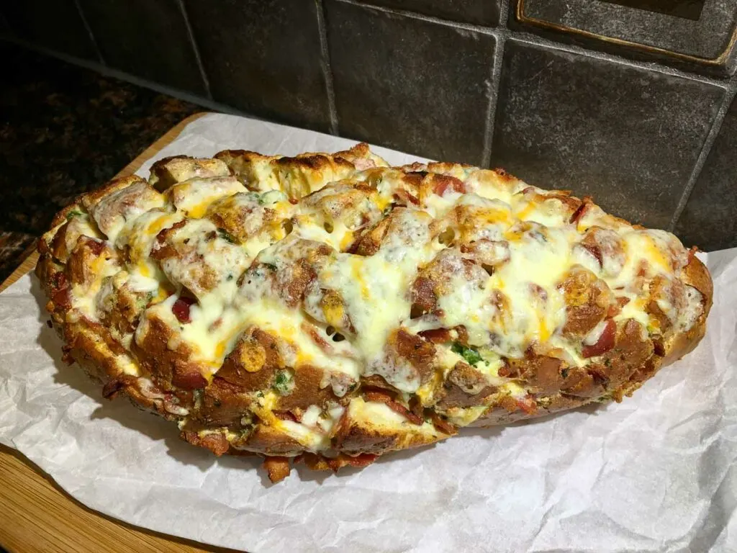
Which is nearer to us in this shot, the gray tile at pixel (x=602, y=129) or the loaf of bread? loaf of bread
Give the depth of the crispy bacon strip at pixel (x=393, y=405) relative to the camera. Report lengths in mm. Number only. 428
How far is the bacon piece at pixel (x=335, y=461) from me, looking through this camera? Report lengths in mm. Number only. 442
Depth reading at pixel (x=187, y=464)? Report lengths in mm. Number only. 463
